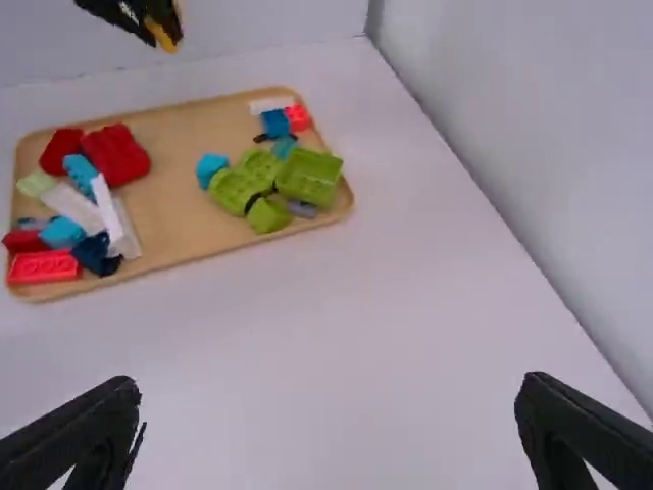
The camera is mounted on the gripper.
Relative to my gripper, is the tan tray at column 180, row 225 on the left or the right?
left
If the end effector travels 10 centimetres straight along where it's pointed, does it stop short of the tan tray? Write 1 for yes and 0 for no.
1
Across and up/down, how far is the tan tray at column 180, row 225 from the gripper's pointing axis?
left 17.1 centimetres; down 10.1 centimetres
